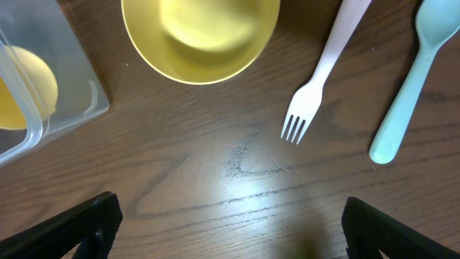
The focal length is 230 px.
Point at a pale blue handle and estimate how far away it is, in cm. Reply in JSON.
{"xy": [385, 144], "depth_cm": 21.1}
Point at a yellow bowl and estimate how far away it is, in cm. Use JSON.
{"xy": [200, 39], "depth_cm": 21.7}
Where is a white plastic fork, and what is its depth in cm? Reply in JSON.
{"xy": [305, 101], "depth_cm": 21.5}
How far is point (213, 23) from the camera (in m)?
0.212
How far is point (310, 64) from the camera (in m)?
0.210
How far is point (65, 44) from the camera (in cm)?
21.5
